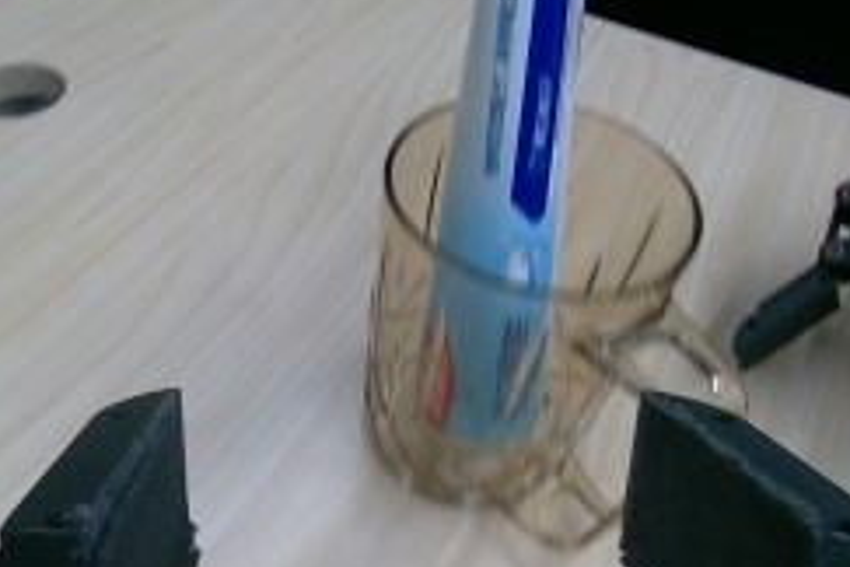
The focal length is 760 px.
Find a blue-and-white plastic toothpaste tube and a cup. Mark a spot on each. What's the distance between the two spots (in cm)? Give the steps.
Blue-and-white plastic toothpaste tube: pixel (484, 348), depth: about 18.7 cm
Cup: pixel (627, 341), depth: about 18.3 cm
Gap in the image plane: about 3.4 cm
Depth gap = 18.7 - 18.3 = 0.4 cm
Distance = sqrt(gap in the image plane^2 + depth gap^2) = sqrt(3.4^2 + 0.4^2) = 3.4 cm
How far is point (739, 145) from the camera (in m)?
0.378
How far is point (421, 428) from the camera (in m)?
0.226
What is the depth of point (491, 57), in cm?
16.8
